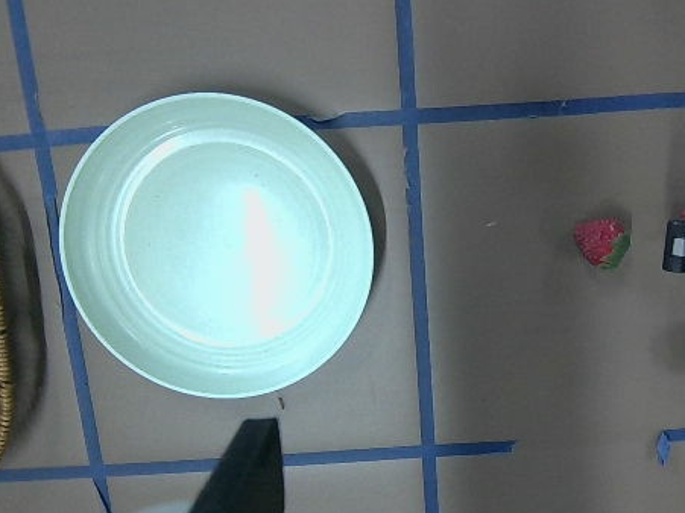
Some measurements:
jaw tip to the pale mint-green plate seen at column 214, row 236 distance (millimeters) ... 352
